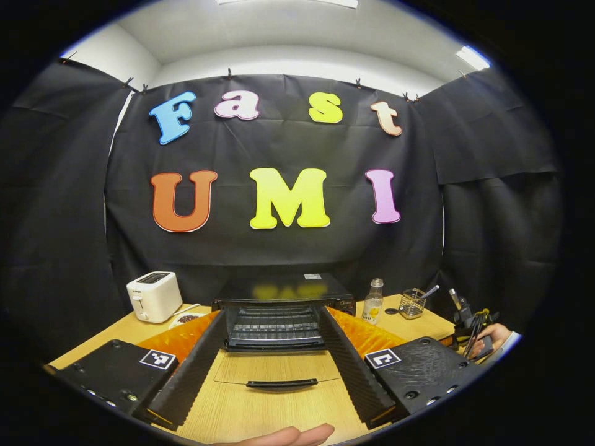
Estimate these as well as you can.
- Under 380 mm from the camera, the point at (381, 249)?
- no
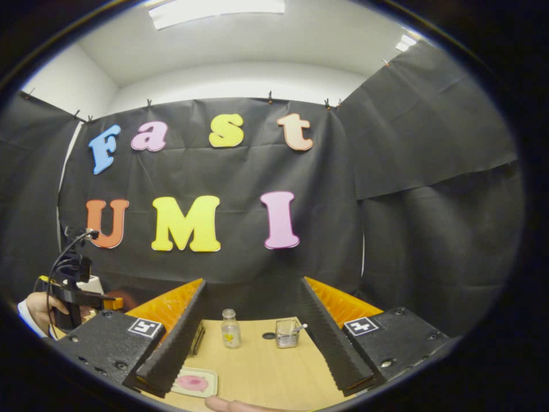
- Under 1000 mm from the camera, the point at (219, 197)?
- yes
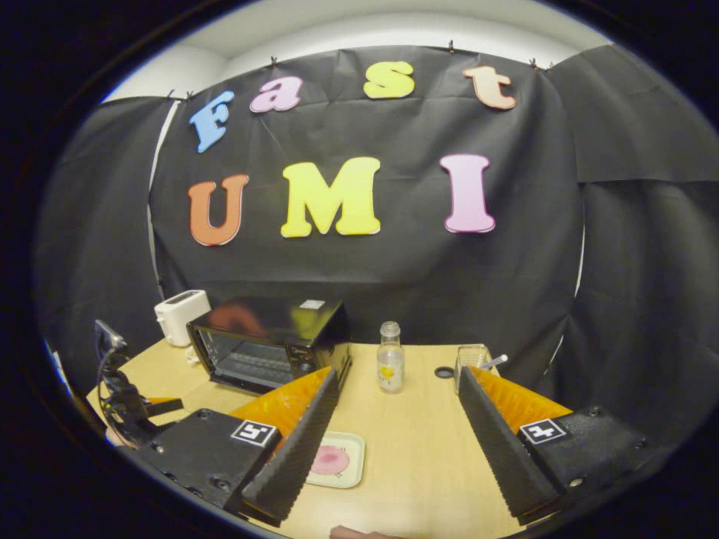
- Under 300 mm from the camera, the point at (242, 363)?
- no
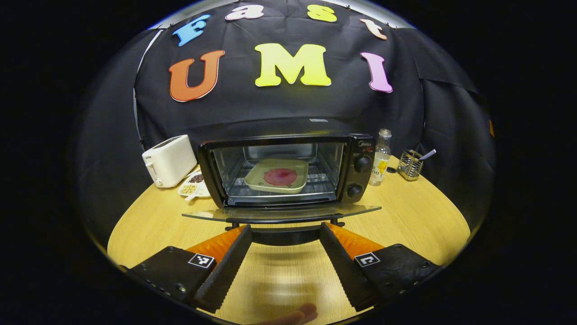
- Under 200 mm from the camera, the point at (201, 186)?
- no
